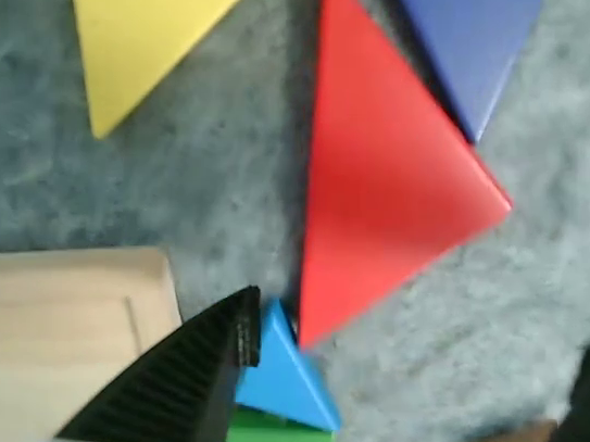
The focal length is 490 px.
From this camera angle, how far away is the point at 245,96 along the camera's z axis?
11.1cm

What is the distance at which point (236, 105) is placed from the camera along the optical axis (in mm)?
113

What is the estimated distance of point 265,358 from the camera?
139mm

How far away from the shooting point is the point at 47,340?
0.14 metres

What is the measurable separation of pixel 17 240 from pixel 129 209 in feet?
0.11

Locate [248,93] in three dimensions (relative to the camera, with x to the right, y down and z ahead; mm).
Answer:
(-11, -29, 111)

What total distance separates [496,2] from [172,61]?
0.213 feet

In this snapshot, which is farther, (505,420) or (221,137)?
(505,420)

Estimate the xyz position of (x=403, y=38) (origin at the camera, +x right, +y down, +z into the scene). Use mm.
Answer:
(23, -39, 106)

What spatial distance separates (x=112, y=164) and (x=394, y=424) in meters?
0.12

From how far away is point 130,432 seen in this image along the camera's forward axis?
0.259 ft

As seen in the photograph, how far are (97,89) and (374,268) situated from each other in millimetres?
76

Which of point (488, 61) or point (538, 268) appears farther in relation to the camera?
point (538, 268)

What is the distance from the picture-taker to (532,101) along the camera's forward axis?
113 millimetres

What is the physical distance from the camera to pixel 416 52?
107 mm

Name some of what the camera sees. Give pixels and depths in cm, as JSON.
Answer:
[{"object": "light blue triangle", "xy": [283, 376], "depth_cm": 14.1}, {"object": "red triangle", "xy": [376, 177], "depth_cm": 11.2}, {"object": "yellow triangle", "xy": [150, 3], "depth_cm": 9.4}]

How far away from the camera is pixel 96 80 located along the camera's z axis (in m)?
0.10

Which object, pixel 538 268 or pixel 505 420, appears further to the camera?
pixel 505 420
